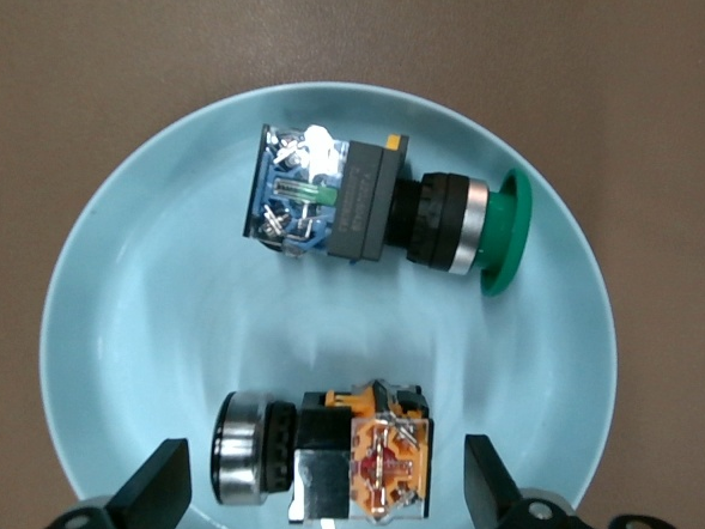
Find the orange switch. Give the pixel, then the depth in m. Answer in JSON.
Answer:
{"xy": [332, 463], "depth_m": 0.139}

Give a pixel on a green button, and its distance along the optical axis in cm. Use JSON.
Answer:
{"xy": [380, 207], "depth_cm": 12.9}

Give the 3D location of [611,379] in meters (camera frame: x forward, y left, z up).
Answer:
(0.143, -0.081, -0.036)

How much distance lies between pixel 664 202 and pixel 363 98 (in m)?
0.108

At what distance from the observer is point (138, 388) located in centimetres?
16.8

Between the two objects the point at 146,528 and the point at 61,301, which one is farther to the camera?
the point at 61,301

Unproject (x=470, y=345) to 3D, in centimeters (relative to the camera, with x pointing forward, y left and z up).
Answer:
(16.1, -4.1, -2.8)

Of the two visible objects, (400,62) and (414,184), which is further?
(400,62)

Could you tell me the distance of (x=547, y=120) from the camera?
0.506 ft

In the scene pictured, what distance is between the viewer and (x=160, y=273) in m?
0.163

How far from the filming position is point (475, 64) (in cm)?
15.3

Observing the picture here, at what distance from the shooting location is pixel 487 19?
0.152m

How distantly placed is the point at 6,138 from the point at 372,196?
5.27 inches

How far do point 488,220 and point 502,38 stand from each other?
0.067 metres

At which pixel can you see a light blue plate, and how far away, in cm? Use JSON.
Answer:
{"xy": [129, 338], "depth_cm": 16.6}

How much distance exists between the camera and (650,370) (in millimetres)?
162

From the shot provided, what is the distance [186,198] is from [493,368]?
12.1 centimetres

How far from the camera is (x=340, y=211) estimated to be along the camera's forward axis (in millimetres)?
129

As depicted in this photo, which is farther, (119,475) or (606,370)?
(119,475)

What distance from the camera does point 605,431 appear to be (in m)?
0.145
